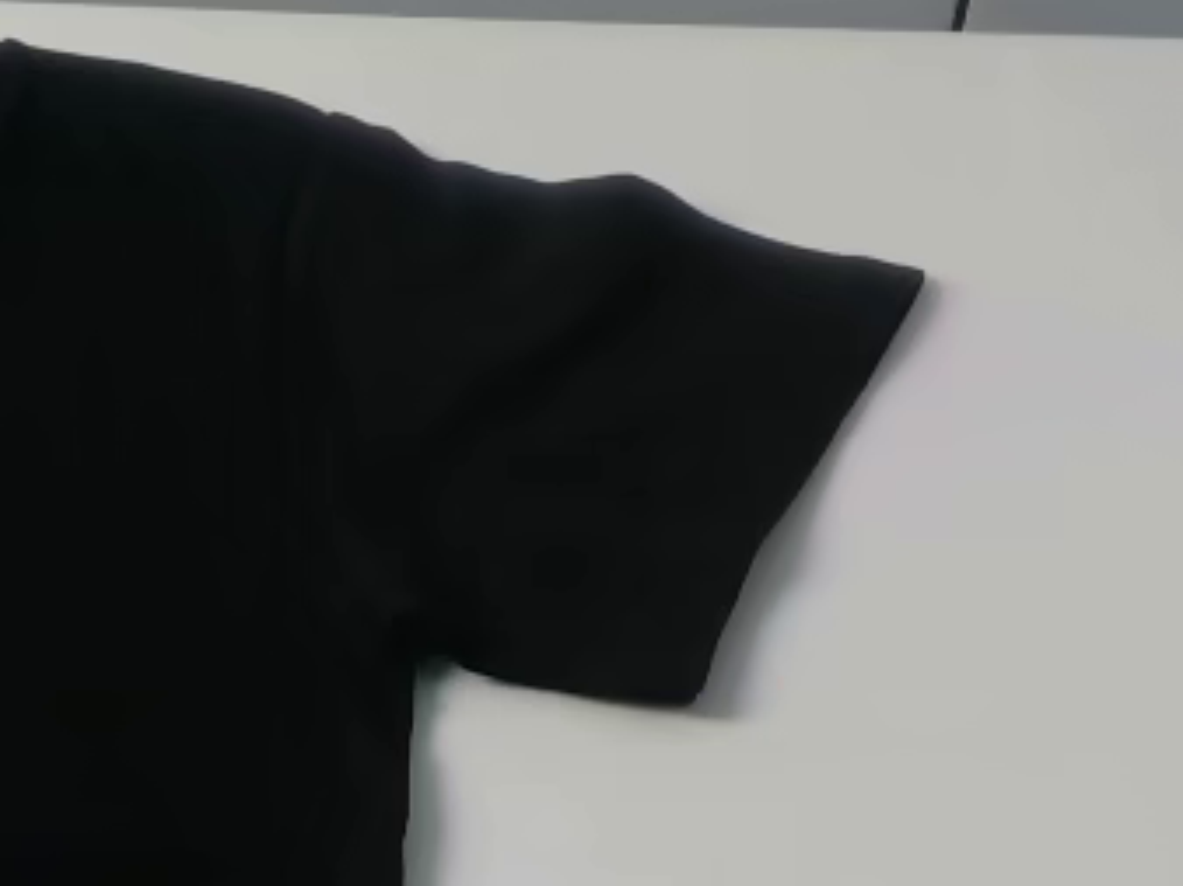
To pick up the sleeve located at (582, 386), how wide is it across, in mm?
132
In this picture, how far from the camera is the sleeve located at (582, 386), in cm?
54.3
